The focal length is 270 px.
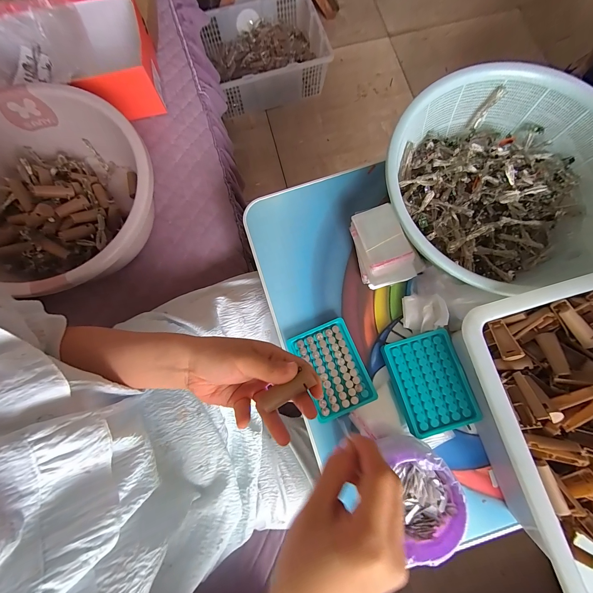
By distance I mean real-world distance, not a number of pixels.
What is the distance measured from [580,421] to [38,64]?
1.054 m

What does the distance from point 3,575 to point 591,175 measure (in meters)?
0.712

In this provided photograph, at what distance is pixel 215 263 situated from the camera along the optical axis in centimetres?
54.6

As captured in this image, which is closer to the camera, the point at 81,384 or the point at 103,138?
the point at 81,384

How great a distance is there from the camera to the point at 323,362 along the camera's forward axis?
40.9cm

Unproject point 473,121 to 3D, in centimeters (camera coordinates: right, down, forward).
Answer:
(27.8, -27.5, 42.6)

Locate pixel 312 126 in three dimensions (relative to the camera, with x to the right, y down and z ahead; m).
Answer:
(0.064, -0.666, 1.067)

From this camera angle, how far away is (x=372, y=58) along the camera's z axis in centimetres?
107.1

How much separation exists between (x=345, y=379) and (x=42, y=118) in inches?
26.27

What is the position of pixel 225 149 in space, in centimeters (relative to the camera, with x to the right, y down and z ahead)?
(-16.3, -33.9, 62.7)

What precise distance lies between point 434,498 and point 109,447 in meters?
0.345

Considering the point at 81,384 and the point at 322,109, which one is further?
the point at 322,109

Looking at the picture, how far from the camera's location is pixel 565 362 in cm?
31.5

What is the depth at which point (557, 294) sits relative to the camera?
0.998 feet

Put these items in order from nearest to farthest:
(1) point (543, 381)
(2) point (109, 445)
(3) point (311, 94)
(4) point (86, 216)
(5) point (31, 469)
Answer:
(5) point (31, 469) < (2) point (109, 445) < (1) point (543, 381) < (4) point (86, 216) < (3) point (311, 94)

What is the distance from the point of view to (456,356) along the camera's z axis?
38.7 cm

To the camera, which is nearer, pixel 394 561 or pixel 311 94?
pixel 394 561

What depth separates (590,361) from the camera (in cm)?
29.9

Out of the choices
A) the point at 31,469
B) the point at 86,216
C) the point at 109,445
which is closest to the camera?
the point at 31,469

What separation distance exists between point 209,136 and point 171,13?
1.057 ft

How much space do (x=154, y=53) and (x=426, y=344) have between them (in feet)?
2.582

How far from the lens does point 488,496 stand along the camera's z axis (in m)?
0.381

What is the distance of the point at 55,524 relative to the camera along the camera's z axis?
0.181 meters
